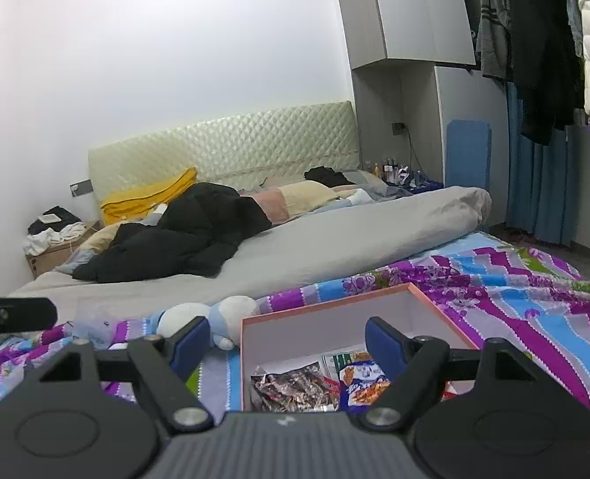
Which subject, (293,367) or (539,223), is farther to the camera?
(539,223)

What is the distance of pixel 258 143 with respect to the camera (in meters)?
2.054

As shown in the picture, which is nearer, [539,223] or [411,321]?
[411,321]

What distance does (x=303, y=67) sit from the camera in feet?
6.805

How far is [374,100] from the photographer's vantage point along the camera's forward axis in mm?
2188

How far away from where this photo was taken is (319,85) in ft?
6.999

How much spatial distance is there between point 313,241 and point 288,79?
1523 mm

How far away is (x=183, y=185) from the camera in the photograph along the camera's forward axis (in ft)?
6.055

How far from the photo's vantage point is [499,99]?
1.944 metres

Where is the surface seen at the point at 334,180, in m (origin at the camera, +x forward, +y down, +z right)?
(1.645, -0.300, 0.201)

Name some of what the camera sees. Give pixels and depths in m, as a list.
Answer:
- orange-rimmed box (328,307): 0.609 m
- brown snack packet (291,383): 0.480 m

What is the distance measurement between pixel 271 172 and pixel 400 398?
2.111 m

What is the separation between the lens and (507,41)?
1164 millimetres

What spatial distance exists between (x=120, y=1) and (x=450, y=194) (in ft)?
7.894

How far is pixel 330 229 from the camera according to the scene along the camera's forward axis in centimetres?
110.1

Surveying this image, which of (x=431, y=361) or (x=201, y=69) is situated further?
(x=201, y=69)

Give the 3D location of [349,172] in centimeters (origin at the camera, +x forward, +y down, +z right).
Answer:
(192.9, -40.4, 32.5)

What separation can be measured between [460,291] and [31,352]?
1.106 m
